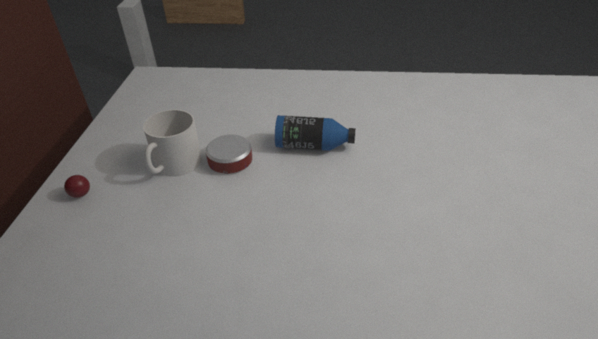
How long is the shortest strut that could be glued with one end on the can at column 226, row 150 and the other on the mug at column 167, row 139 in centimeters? 1.3
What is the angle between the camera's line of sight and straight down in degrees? 50
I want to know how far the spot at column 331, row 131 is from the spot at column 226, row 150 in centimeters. 19.7
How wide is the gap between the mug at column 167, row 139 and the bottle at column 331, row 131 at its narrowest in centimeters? 14.2
